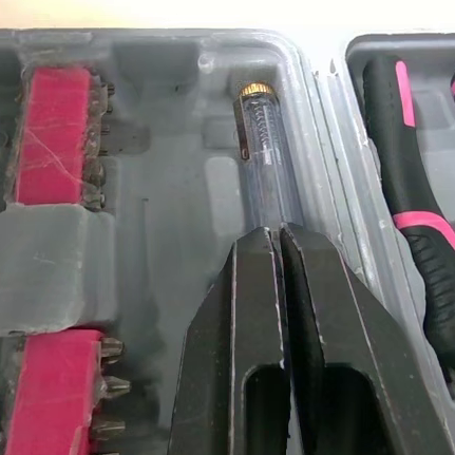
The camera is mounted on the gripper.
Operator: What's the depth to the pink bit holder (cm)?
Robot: 11.4 centimetres
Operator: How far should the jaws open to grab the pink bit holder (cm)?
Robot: 2.1 centimetres
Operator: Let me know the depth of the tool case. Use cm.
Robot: 11.8 centimetres
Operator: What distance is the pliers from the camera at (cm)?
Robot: 10.7 centimetres
